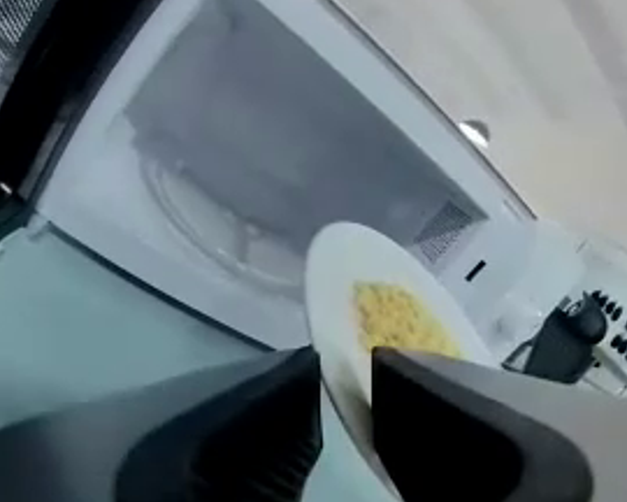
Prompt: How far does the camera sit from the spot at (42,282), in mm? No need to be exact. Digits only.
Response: 209

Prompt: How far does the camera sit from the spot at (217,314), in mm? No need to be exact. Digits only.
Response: 288

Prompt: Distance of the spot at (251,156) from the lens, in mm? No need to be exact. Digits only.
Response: 495

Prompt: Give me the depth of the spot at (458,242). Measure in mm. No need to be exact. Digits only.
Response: 304

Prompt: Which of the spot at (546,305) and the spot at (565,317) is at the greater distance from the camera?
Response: spot at (565,317)

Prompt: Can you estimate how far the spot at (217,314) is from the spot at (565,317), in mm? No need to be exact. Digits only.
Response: 1656

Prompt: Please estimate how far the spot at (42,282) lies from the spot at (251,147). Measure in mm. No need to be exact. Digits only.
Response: 342

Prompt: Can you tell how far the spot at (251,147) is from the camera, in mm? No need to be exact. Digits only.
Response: 489

